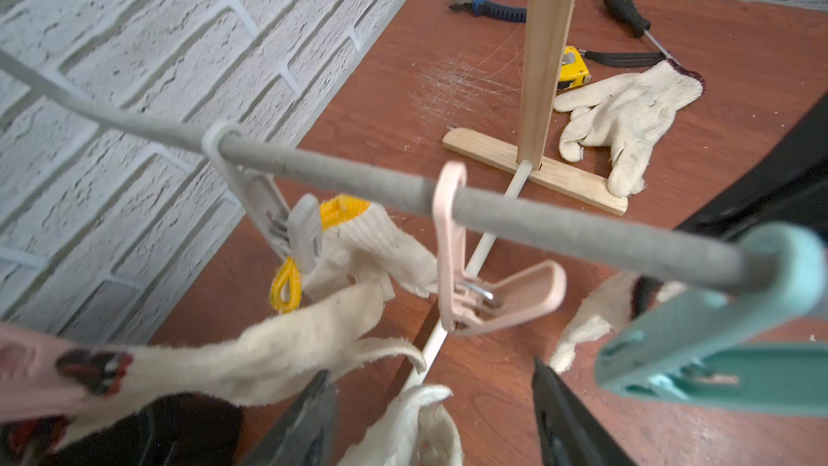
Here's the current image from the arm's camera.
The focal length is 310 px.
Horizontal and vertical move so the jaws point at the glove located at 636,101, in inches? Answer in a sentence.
Correction is 9.4 in right and 0.8 in up.
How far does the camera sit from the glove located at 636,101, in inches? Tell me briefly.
14.7 in, roughly.
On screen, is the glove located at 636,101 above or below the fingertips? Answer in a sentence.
The glove located at 636,101 appears above the fingertips in the photo.
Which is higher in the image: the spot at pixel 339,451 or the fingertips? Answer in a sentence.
The fingertips are higher in the image.
